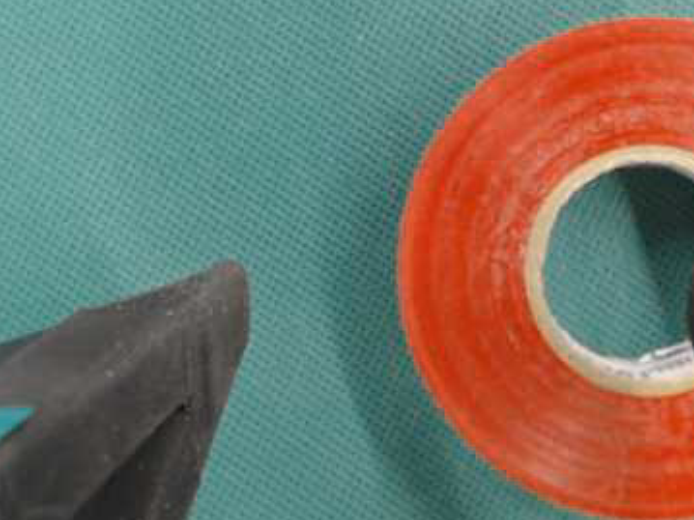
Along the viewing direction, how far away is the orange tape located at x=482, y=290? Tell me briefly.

In camera coordinates, the orange tape located at x=482, y=290 has a depth of 179mm.

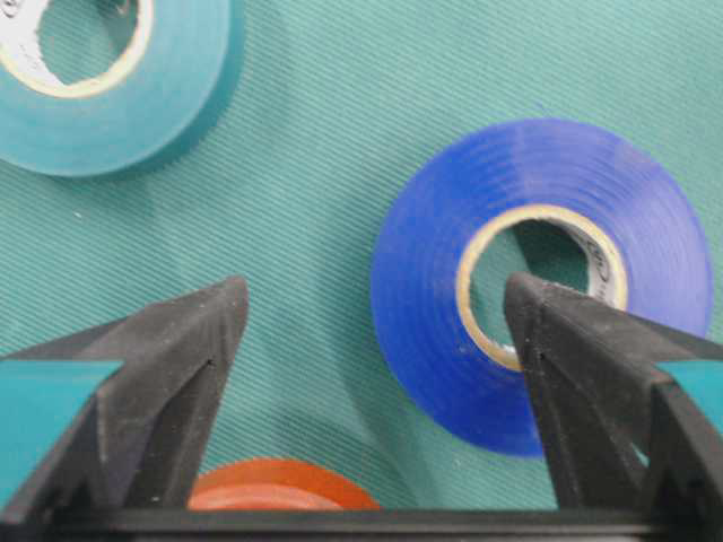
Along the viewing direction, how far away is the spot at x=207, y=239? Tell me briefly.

In camera coordinates, the spot at x=207, y=239 has a depth of 176mm.

